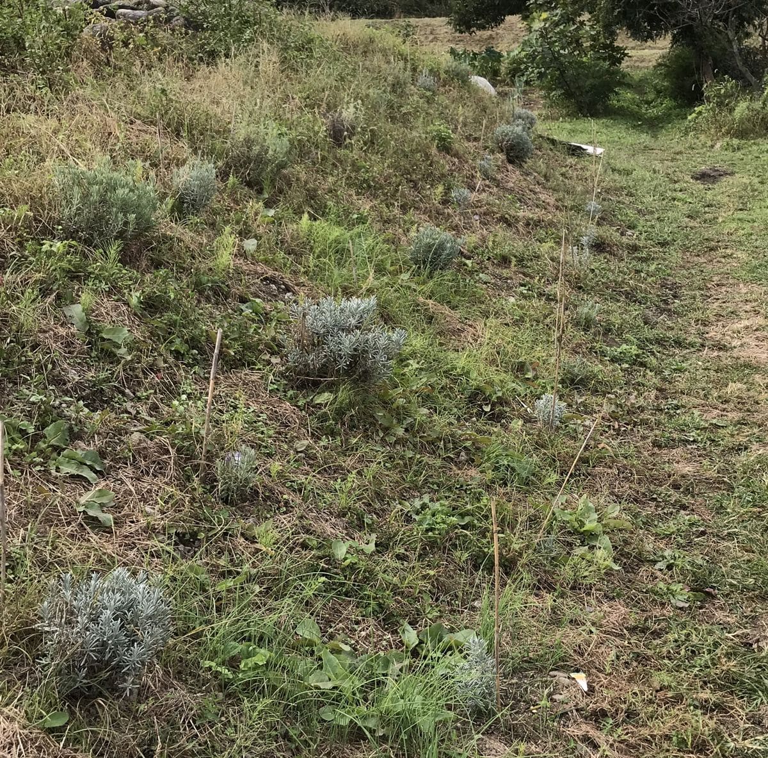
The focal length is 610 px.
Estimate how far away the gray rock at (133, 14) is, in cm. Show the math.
Edge pixels: (115, 13), (147, 16)
Actual span ≈ 34.4 cm
Span in the image = √((147 - 115)² + (16 - 13)²) = 32 px
Depth = focal length × actual span / span in the image = 610 × 34.4 / 32 = 655.8 cm
